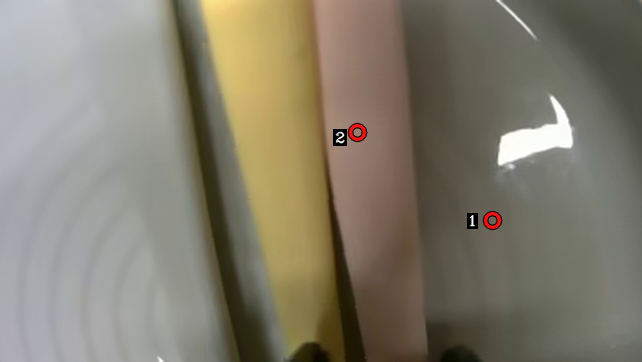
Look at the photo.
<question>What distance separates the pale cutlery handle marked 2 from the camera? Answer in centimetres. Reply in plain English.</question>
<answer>The distance between the lens and the pale cutlery handle marked 2 is 9.0 cm.</answer>
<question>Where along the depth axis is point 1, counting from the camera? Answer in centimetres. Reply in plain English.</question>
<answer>Seen from the camera, point 1 lies at a depth of 9.3 cm.</answer>
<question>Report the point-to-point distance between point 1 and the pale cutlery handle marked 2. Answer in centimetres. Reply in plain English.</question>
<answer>A straight line from point 1 to the pale cutlery handle marked 2 would be 2.9 cm long.</answer>
